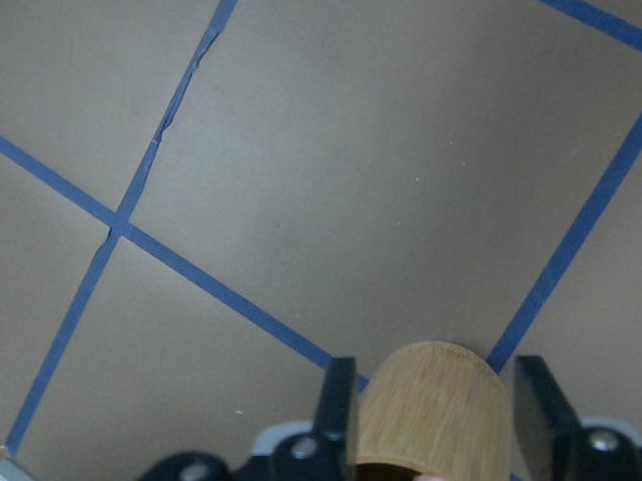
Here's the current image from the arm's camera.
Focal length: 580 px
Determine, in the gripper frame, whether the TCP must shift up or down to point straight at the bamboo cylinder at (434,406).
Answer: down
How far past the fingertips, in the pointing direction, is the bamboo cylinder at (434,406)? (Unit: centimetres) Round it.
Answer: 8 centimetres
